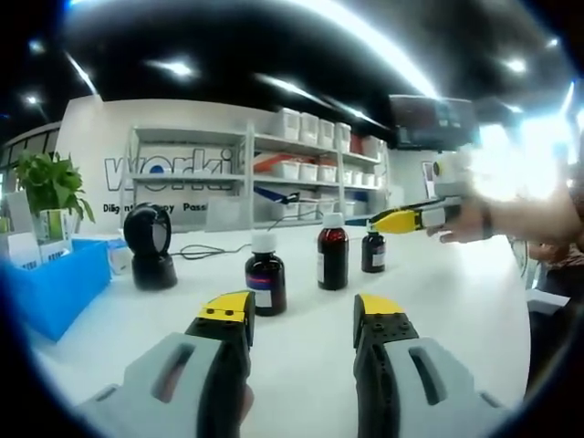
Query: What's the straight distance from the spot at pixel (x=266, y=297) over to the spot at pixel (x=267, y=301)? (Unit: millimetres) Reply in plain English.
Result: The segment joining the spot at pixel (x=266, y=297) and the spot at pixel (x=267, y=301) has a length of 6 mm.
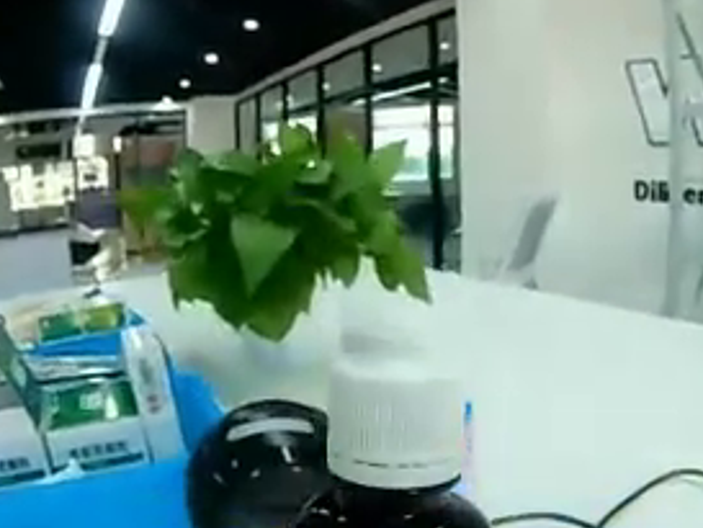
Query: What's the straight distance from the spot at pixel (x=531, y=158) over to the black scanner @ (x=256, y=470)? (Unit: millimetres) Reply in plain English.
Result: The segment joining the spot at pixel (x=531, y=158) and the black scanner @ (x=256, y=470) has a length of 2856 mm.
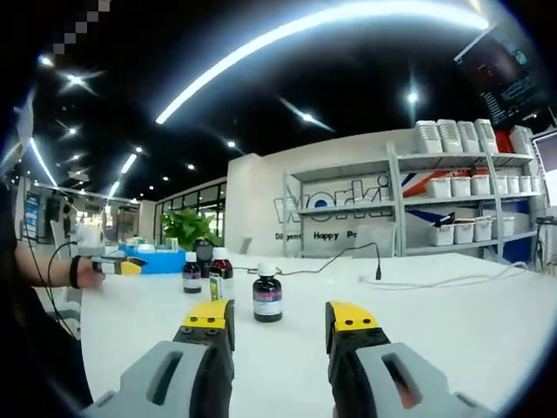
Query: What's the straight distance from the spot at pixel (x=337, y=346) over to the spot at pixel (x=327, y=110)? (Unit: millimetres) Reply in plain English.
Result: The segment joining the spot at pixel (x=337, y=346) and the spot at pixel (x=327, y=110) has a length of 3009 mm.
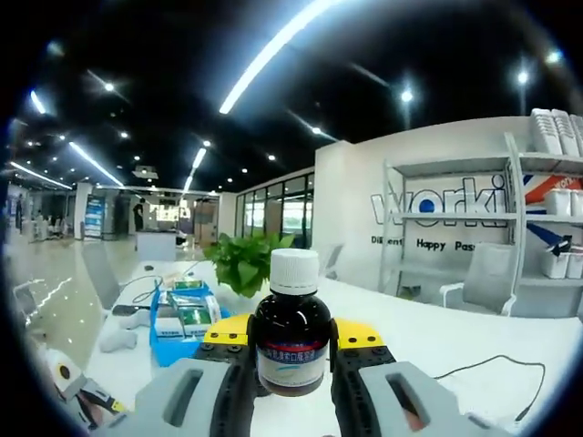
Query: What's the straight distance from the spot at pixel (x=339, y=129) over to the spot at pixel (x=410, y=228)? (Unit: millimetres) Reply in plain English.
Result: The segment joining the spot at pixel (x=339, y=129) and the spot at pixel (x=410, y=228) has a length of 1924 mm.
